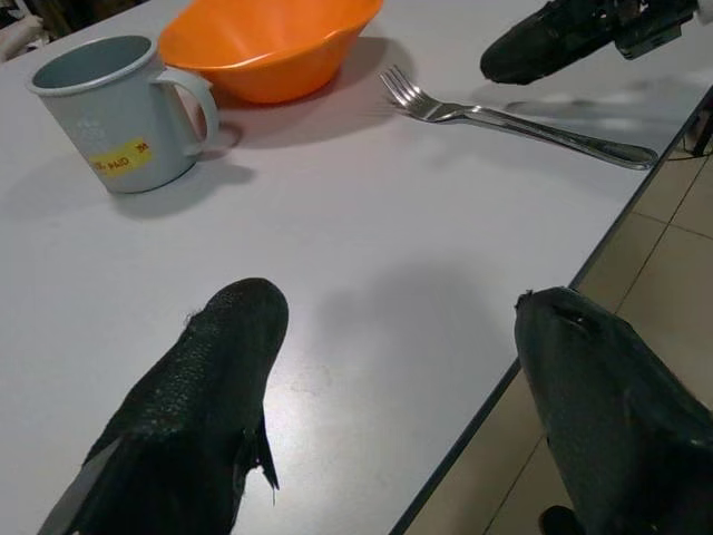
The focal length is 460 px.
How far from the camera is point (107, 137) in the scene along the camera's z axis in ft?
0.873

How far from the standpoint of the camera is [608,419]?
0.066 m

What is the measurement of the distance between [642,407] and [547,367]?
25mm

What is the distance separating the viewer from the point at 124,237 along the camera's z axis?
27.7 cm

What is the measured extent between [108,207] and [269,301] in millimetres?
260

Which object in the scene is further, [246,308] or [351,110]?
[351,110]

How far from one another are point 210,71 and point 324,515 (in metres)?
0.278

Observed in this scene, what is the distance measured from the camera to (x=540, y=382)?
0.088 metres

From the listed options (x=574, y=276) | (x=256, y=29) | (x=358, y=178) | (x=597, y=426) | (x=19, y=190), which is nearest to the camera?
(x=597, y=426)

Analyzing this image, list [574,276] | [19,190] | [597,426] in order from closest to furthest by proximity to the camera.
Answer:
1. [597,426]
2. [574,276]
3. [19,190]

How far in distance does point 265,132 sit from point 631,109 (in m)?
0.250

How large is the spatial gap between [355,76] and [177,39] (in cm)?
14.1

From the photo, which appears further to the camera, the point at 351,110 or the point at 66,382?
the point at 351,110

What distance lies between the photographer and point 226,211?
11.03 inches

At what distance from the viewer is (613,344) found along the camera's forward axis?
71mm

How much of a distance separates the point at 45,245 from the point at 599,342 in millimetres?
321

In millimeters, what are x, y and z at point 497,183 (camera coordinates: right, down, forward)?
(79, -50, 263)

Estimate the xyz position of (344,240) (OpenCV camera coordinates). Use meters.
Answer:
(-0.010, -0.016, 0.250)

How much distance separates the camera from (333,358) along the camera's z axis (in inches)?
7.95

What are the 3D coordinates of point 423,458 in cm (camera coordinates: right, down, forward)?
(2.3, 7.0, 16.7)

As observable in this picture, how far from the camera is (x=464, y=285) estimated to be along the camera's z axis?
0.715ft

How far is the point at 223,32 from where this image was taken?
38.1 centimetres

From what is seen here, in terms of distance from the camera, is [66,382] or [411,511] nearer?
[411,511]
